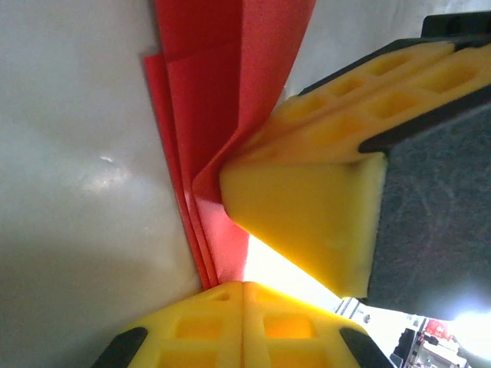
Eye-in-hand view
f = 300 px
The Euclidean distance from the gripper fingertips to the red sheet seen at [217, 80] is 6.4 cm.
